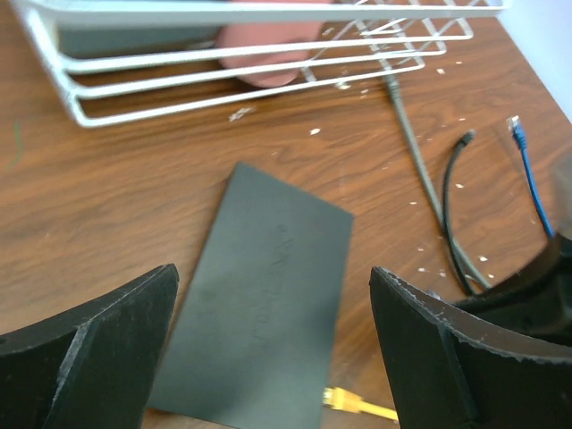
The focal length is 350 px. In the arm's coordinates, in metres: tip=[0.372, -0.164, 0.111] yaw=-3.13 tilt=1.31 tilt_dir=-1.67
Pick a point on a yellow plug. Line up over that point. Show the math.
Yellow plug: at (340, 399)
Spot straight below the gripper: (232, 306)
Error right in the picture ~ 0.078 m
Error up in the picture ~ -0.052 m
Picture right, in the arm's axes = (cos(yaw), sin(yaw)) = (cos(-3.13), sin(-3.13)) = (-1.000, -0.012)
Picture up, in the arm's axes = (-sin(yaw), cos(yaw)) = (0.012, -1.000)
Move = error right * picture right + error up * picture up = 0.078 * (-1.000, -0.012) + (-0.052) * (0.012, -1.000) = (-0.079, 0.051) m
Target = tip + move = (0.372, -0.164) + (-0.079, 0.051) = (0.293, -0.113) m
Length of the move = sqrt((-0.079)**2 + 0.051**2) = 0.094 m
Lined up already (within 0.02 m)? 0.094 >= 0.02, so no
